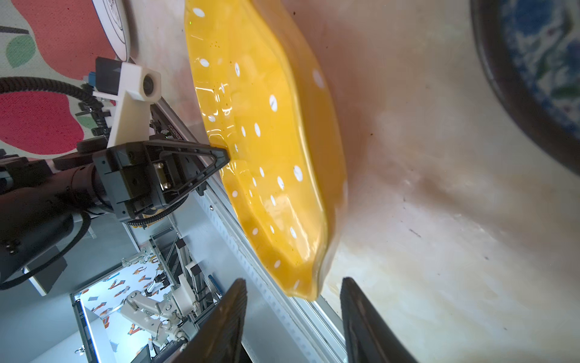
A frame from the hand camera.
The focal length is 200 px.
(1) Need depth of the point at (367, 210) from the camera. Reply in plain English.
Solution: In this image, the depth of the point at (367, 210) is roughly 0.134 m.
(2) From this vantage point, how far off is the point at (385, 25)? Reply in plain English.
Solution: The distance from the camera to the point at (385, 25) is 0.093 m.
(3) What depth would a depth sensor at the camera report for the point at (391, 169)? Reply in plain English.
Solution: In this image, the depth of the point at (391, 169) is roughly 0.114 m.
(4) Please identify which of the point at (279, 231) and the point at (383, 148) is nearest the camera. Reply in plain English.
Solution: In the comparison between the point at (279, 231) and the point at (383, 148), the closer to the camera is the point at (383, 148).
